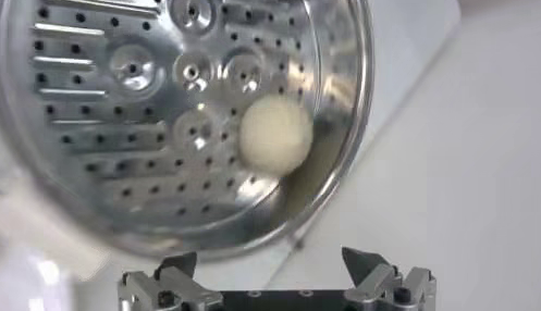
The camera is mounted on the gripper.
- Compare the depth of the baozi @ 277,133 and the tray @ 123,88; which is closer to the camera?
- The tray
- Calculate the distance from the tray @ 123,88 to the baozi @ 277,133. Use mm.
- Approx. 139 millimeters
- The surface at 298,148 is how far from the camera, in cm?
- Approx. 34.1 centimeters
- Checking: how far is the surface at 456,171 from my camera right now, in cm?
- Approx. 51.9 centimeters
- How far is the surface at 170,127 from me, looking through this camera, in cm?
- Approx. 31.5 centimeters
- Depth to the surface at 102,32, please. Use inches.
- Approx. 11.0 inches
